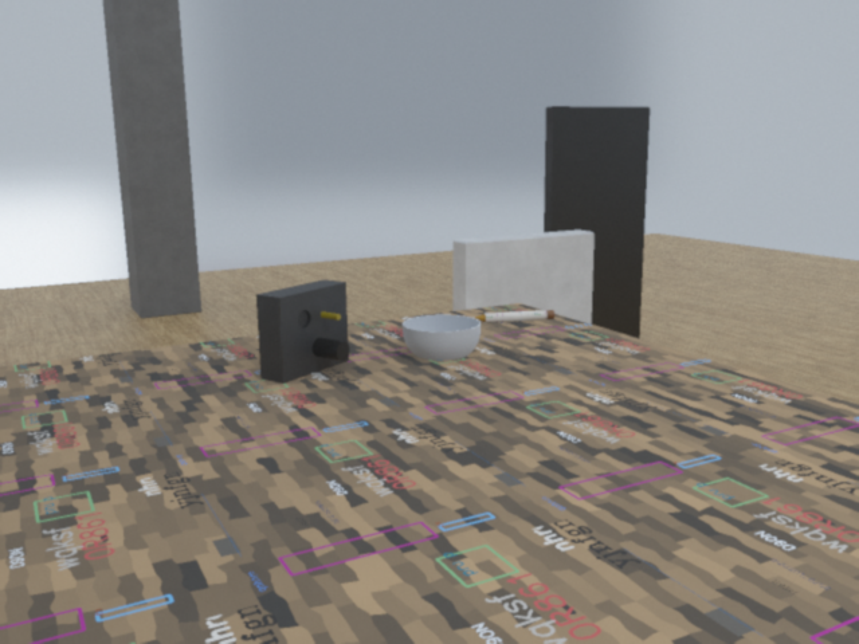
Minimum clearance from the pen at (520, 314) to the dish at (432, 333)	0.090 metres
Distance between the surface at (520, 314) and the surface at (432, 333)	0.187 metres
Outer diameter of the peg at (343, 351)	0.017 metres
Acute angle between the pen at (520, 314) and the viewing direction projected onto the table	80 deg
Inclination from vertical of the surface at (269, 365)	0 deg
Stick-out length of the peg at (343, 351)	0.027 metres
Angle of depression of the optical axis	13 deg
